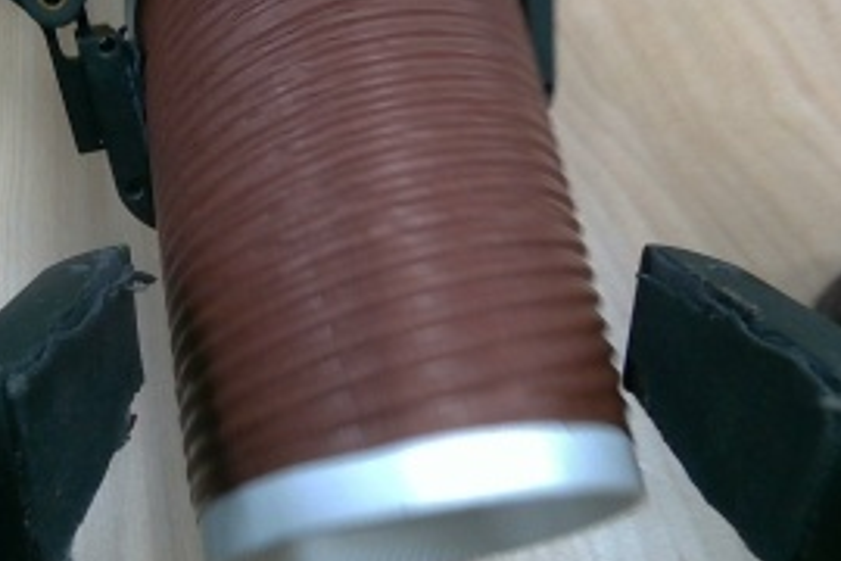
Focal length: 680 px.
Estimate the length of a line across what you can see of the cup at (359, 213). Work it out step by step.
Real size ≈ 5.8 cm
Edge pixels: (163, 256), (561, 169)
Size in pixels = √((561 - 163)² + (256 - 169)²) = 407 px
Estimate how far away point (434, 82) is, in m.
0.09
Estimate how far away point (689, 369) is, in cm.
8.3
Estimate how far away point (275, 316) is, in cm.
8.7
